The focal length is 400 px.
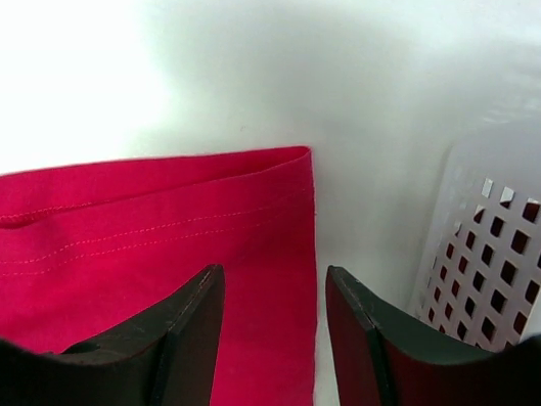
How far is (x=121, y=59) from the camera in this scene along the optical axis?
0.495ft

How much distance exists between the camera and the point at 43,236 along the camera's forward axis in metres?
0.16

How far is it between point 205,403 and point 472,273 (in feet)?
0.35

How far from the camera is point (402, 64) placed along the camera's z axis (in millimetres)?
175

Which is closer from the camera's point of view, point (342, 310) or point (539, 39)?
point (342, 310)

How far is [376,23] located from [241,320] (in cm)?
14.7

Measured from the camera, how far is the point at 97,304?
18.0 cm

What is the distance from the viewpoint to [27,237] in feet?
0.53

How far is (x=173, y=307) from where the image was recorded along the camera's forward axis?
0.10 metres

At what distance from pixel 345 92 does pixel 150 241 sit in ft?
0.35

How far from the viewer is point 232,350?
0.20 m

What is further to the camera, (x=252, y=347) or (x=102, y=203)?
(x=252, y=347)

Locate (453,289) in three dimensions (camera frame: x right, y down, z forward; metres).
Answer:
(0.075, 0.036, 0.163)

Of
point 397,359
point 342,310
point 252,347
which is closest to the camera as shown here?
point 397,359

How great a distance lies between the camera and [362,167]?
7.33 inches

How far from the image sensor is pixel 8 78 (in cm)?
14.4

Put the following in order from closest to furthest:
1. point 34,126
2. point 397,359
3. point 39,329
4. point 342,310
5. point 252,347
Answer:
point 397,359 → point 342,310 → point 34,126 → point 39,329 → point 252,347

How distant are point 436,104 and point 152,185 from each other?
132mm

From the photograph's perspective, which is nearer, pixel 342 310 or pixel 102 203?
pixel 342 310

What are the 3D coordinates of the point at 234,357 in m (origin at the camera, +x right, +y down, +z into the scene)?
(-0.018, 0.079, 0.203)

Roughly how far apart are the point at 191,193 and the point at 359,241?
0.09m

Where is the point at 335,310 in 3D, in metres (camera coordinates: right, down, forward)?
(0.020, 0.033, 0.124)
